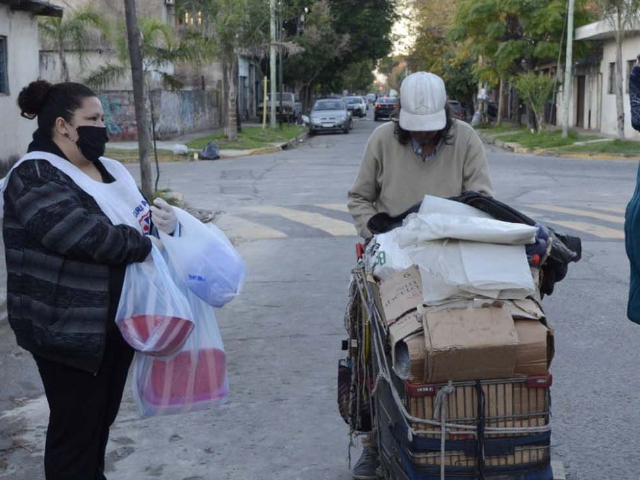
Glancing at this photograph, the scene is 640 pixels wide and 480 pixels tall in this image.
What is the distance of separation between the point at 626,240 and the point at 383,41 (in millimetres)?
52537

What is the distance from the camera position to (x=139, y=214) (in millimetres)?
3706

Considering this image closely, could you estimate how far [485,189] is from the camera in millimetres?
4249

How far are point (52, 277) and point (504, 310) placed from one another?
1558mm

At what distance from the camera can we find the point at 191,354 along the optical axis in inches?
144

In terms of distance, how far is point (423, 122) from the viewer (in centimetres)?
408

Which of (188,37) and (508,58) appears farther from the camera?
(508,58)

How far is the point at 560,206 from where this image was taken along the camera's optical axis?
14.6 metres

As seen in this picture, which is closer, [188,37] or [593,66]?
[188,37]

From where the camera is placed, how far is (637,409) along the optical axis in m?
5.35

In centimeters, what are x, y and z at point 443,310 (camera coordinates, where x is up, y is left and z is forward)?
(-23, -41, 319)

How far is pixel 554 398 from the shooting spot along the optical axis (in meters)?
5.58

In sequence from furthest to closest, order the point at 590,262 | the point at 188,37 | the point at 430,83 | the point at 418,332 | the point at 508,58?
1. the point at 508,58
2. the point at 188,37
3. the point at 590,262
4. the point at 430,83
5. the point at 418,332

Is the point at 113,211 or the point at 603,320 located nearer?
the point at 113,211

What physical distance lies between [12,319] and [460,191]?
1938mm

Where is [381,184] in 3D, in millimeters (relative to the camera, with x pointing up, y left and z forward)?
(250, -275, 4387)

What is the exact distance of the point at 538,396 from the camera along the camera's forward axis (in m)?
3.24

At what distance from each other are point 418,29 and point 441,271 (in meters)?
60.7

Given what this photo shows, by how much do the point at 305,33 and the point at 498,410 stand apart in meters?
47.6

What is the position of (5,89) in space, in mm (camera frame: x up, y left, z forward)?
(2446, 5089, 16014)

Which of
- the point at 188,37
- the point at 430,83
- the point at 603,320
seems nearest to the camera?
the point at 430,83

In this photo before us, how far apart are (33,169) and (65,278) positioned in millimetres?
395

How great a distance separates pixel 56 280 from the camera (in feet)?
11.3
